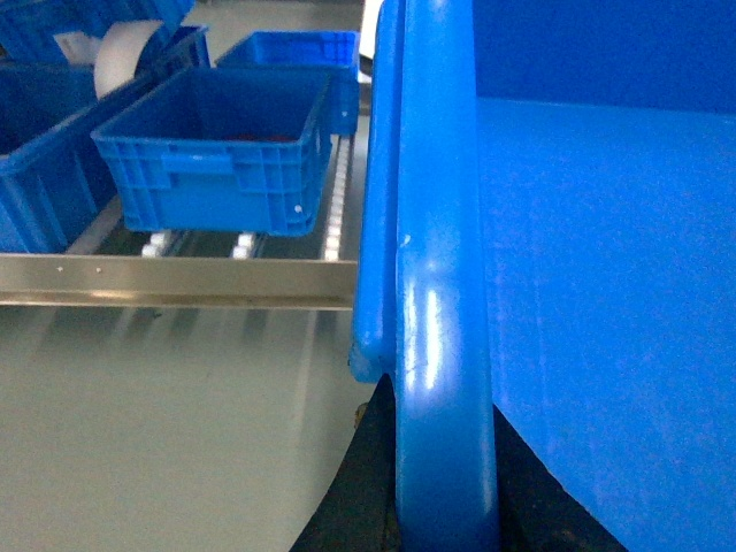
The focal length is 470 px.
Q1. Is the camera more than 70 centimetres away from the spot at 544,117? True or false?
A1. False.

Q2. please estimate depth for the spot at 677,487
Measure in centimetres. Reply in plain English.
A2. Looking through the camera, the spot at 677,487 is about 21.5 centimetres away.

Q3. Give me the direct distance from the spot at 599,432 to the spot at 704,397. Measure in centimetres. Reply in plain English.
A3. The distance of the spot at 599,432 from the spot at 704,397 is about 6.3 centimetres.

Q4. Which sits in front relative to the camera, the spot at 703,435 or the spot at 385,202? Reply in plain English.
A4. The nearer to the camera, of the spot at 703,435 and the spot at 385,202, is the spot at 385,202.

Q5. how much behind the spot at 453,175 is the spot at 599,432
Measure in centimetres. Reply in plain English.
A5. Subtracting the depth of the spot at 453,175 from that of the spot at 599,432 gives 13.5 centimetres.

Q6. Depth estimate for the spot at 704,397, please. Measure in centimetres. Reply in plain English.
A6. In this image, the depth of the spot at 704,397 is roughly 23.7 centimetres.

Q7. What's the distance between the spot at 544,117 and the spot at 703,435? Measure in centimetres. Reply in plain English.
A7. As the crow flies, the spot at 544,117 to the spot at 703,435 is 20.8 centimetres.

